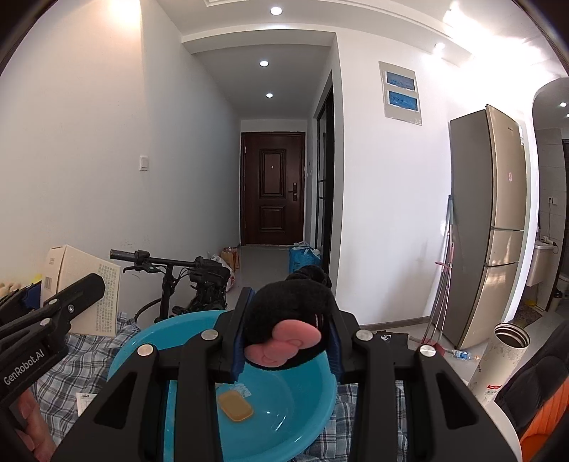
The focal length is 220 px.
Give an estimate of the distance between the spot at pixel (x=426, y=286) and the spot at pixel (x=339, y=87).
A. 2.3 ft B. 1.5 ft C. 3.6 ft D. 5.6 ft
D
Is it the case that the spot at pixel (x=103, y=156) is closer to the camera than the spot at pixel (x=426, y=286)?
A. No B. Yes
B
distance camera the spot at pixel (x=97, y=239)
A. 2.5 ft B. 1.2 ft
A
